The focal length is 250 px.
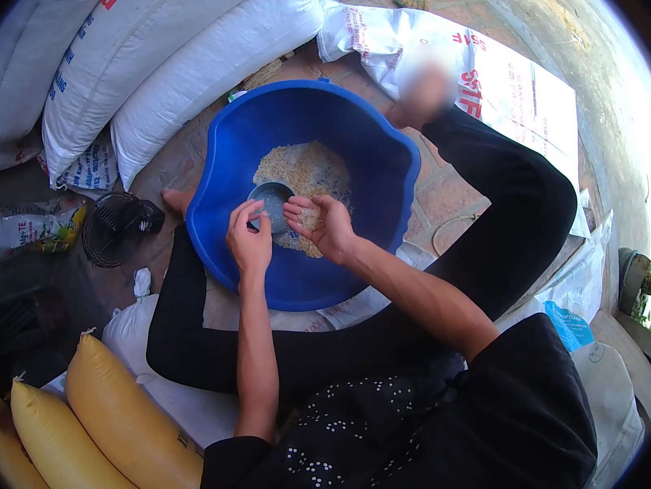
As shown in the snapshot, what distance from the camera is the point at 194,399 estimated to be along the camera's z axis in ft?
1.781

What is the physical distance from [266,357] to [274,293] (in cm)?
14.9

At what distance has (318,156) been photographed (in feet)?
1.986

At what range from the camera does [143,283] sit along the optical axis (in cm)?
61.2

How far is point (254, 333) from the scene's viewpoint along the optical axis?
39.2cm

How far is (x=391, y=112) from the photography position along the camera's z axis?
22.05 inches

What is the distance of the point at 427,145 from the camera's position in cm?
58.5

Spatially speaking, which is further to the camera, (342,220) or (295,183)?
(295,183)

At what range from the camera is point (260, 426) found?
0.987 feet

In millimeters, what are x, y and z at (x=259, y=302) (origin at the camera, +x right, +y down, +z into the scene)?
(-112, 98, 408)

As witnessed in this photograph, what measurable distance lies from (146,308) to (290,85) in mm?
692

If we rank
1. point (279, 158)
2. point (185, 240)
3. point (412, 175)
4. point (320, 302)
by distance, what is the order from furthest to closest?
1. point (279, 158)
2. point (185, 240)
3. point (320, 302)
4. point (412, 175)

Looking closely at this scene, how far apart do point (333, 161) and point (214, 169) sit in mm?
292

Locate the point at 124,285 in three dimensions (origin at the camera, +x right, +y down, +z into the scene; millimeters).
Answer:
(-812, 166, 762)

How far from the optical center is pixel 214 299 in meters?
0.663

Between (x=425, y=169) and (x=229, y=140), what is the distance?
48.0 cm

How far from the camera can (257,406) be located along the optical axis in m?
0.335

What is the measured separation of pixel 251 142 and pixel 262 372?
1.630 feet

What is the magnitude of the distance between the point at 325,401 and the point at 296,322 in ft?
1.123

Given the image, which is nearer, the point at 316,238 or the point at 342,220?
the point at 342,220

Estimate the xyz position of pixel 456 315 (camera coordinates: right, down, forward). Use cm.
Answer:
(17.7, 9.4, 29.2)

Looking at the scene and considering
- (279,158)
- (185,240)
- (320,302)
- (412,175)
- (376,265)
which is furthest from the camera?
(279,158)

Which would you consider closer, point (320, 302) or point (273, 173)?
point (320, 302)
